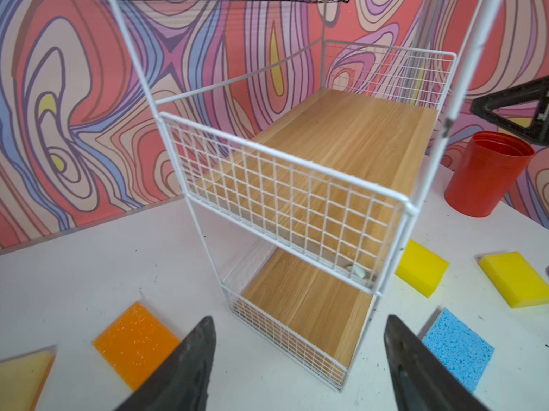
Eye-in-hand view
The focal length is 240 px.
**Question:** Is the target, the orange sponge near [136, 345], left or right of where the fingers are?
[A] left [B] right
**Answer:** [A] left

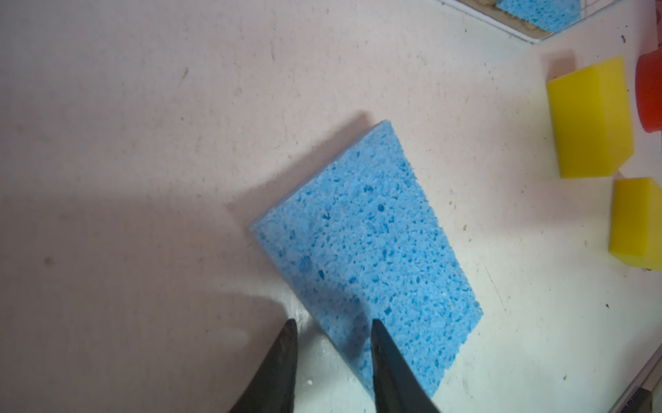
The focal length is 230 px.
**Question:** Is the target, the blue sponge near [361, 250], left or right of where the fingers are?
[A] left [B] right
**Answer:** [B] right

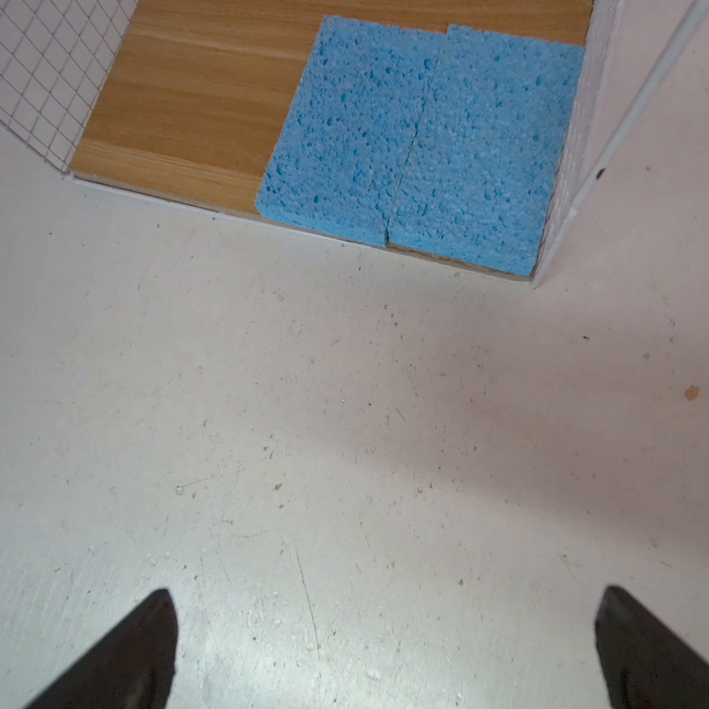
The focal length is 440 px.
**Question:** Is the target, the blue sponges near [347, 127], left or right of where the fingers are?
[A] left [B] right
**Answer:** [A] left

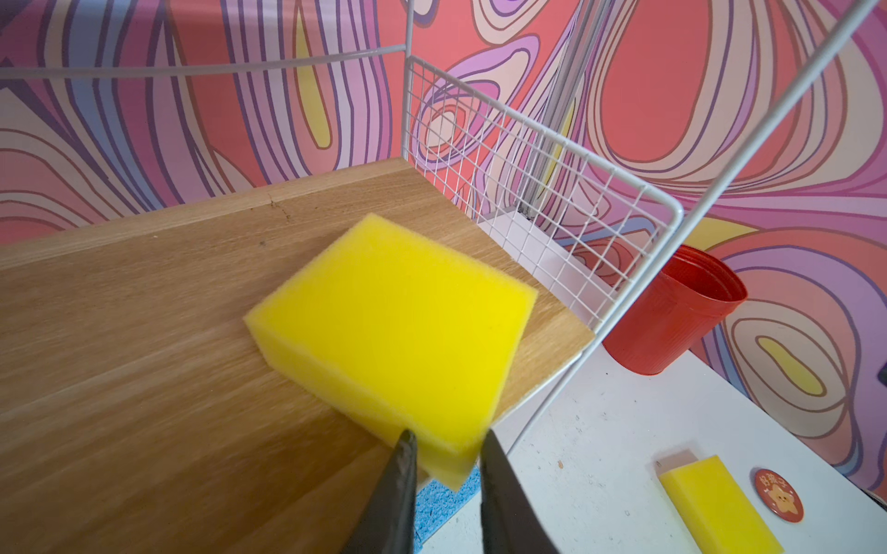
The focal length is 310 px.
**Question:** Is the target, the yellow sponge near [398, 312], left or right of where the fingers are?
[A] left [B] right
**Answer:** [A] left

